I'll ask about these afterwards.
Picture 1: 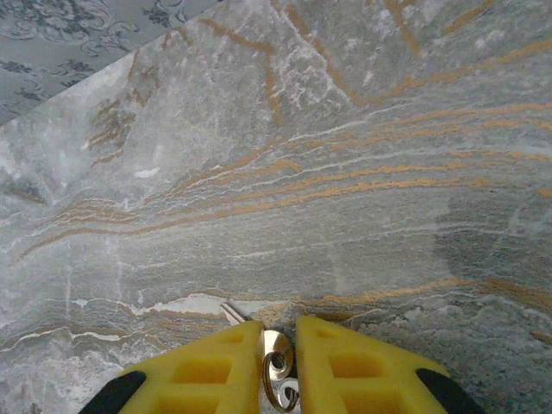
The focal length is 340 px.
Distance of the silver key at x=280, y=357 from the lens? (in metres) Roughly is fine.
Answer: 0.10 meters
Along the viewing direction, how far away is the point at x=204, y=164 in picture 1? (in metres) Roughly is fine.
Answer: 0.12 meters
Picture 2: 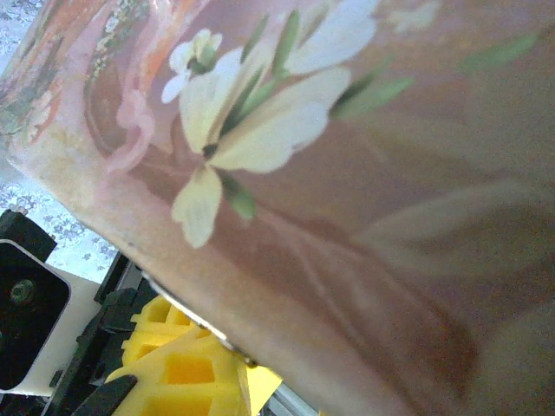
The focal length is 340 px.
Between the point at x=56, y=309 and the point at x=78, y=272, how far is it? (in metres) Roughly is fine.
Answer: 0.55 meters
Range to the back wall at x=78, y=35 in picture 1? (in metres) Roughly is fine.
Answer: 0.15 meters
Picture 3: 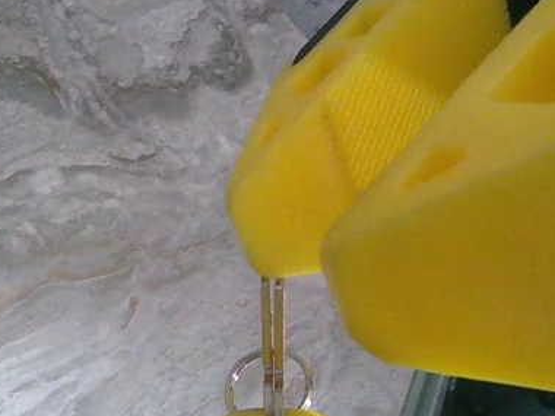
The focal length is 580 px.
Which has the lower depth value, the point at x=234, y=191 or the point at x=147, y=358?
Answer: The point at x=234, y=191
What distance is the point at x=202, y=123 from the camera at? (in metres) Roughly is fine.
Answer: 0.47 meters
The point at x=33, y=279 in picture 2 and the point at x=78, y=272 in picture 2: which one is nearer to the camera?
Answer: The point at x=33, y=279 in picture 2
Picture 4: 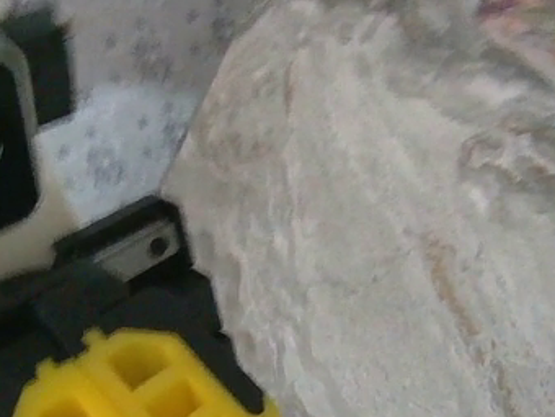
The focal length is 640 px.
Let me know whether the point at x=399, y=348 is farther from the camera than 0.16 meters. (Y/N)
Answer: Y
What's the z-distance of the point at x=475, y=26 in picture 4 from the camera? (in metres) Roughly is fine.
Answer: 0.40 meters
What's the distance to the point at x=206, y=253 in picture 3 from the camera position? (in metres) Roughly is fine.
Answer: 0.39 meters
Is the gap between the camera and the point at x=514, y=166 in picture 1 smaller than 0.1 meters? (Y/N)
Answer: Y
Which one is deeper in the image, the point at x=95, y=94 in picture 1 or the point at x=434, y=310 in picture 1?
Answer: The point at x=95, y=94 in picture 1
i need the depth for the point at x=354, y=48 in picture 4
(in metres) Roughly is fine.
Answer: 0.48 meters
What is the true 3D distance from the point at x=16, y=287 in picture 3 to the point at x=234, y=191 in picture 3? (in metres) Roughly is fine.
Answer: 0.24 meters
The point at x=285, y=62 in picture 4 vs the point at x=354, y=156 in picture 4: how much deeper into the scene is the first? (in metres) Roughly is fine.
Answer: 0.09 meters
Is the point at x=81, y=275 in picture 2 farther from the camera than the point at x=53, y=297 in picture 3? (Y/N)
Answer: Y
